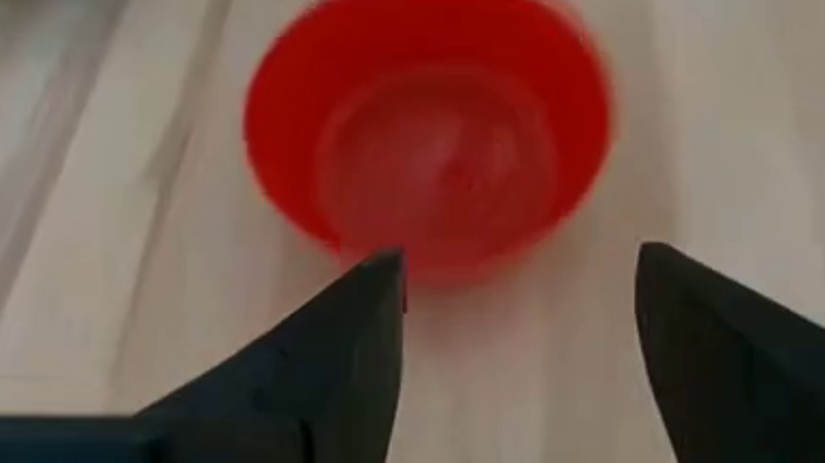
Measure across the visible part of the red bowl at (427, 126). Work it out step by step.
Physical size ≈ 11.7 cm
Edge pixels: (248, 146), (606, 93)
Size in the image = √((606 - 248)² + (146 - 93)²) = 362 px
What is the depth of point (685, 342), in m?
0.09
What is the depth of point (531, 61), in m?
0.25
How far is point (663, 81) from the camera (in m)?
0.28
